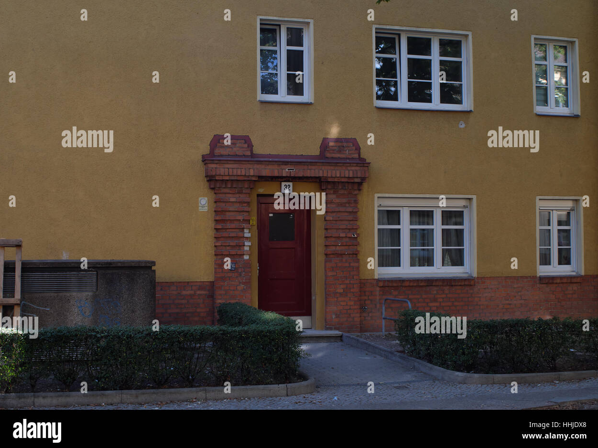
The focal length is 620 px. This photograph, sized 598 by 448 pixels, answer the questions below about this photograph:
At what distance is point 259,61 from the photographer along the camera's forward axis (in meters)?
11.5

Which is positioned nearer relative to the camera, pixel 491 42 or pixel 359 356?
pixel 359 356

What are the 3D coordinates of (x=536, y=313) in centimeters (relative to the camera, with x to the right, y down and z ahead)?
(478, 180, 1245)

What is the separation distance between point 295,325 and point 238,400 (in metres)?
1.22

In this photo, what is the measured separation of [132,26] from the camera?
35.8ft

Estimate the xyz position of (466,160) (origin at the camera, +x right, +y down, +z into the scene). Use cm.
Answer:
(332, -126, 1224)

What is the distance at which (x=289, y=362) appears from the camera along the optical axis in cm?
739

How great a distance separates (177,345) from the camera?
711 cm

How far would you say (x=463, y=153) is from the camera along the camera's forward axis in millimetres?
12231

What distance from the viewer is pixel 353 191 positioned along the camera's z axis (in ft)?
38.0

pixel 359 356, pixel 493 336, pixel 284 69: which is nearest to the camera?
pixel 493 336

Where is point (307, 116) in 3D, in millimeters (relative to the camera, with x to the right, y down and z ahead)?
(161, -2011, 11539)

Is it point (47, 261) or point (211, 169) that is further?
point (211, 169)

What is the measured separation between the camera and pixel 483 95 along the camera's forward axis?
12386mm

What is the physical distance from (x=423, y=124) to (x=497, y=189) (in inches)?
78.8

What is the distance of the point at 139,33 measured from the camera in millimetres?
10917

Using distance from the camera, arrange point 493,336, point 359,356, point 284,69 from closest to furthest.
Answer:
point 493,336
point 359,356
point 284,69

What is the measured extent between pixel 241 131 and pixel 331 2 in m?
3.03

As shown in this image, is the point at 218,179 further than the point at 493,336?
Yes

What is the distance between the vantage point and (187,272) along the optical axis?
430 inches

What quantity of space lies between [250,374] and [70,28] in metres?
7.06

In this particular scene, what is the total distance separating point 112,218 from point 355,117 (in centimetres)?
484

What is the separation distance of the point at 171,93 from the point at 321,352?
5227 mm
